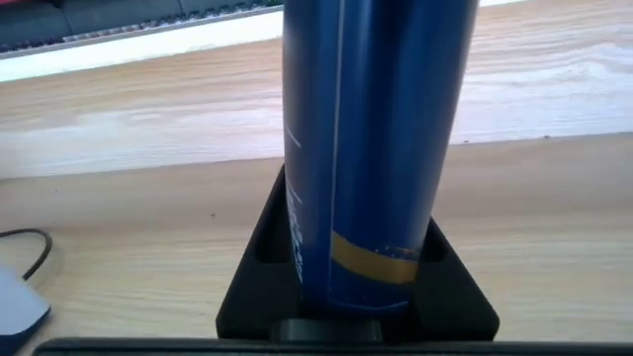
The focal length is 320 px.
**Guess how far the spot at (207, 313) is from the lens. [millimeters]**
I'd estimate 222 mm.

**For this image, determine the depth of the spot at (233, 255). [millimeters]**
Its depth is about 261 mm.

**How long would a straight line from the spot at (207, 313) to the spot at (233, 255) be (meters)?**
approx 0.050 m

